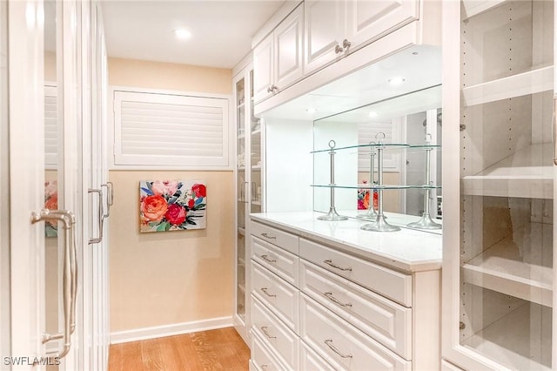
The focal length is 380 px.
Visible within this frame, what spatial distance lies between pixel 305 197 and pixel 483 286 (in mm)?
1822

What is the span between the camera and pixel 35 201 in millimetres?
622

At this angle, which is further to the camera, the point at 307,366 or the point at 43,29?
the point at 307,366

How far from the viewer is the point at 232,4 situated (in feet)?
7.20

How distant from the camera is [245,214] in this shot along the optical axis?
3.17 meters

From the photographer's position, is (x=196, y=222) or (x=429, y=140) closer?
(x=429, y=140)

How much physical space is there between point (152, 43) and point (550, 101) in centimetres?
261

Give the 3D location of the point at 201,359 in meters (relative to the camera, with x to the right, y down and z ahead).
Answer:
(-0.58, 1.32, 2.89)

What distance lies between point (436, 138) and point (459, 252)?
2.88ft

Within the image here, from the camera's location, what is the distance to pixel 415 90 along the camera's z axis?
1.86 meters

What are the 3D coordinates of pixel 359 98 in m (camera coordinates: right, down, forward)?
(0.45, -0.48, 2.12)

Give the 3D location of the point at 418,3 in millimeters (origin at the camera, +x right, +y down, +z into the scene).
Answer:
(451, -589, 1230)

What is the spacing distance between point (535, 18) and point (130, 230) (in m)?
3.06

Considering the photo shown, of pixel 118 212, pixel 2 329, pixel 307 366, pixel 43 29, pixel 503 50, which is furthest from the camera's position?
pixel 118 212

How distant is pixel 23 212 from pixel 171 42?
251 cm

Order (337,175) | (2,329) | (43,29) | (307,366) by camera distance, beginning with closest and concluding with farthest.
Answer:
(2,329)
(43,29)
(307,366)
(337,175)

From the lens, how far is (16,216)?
57 cm

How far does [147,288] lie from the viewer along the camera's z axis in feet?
10.8

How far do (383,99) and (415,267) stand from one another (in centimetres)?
118

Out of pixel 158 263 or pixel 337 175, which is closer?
pixel 337 175

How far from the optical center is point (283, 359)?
81.1 inches

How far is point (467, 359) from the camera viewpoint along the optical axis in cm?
109

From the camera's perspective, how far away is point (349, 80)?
1.71m
